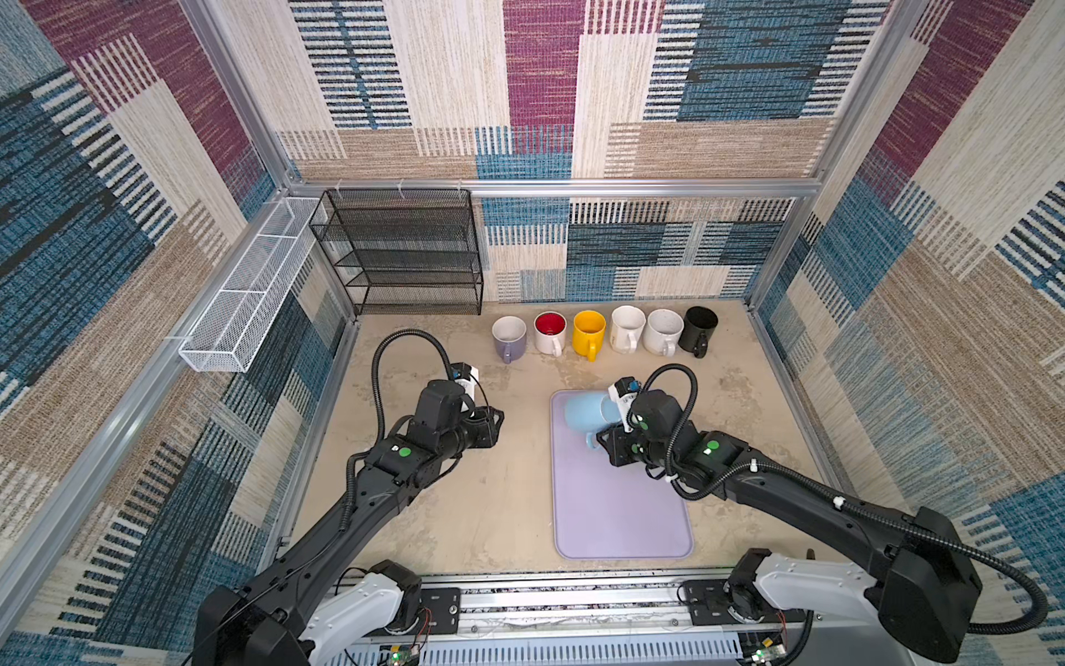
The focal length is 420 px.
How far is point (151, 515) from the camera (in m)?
0.621
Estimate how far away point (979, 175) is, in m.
0.622
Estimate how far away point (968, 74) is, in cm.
63.5
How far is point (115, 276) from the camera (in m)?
0.570
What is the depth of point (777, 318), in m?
1.167
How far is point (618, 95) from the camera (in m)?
0.832
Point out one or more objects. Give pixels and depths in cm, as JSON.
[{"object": "white speckled mug", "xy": [664, 326], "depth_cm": 111.1}, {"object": "purple mug", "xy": [509, 331], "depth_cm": 109.7}, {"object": "black mug", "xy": [700, 321], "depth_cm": 107.0}, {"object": "yellow mug", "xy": [589, 324], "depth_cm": 109.2}, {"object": "white tall mug", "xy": [628, 320], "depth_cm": 107.8}, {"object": "white mug dark rim", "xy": [550, 326], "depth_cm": 110.3}]
